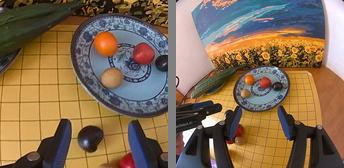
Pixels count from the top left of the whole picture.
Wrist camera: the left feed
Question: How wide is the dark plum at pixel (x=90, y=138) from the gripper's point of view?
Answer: 2.4 centimeters

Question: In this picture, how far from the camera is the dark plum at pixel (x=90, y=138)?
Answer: 16.3 centimeters

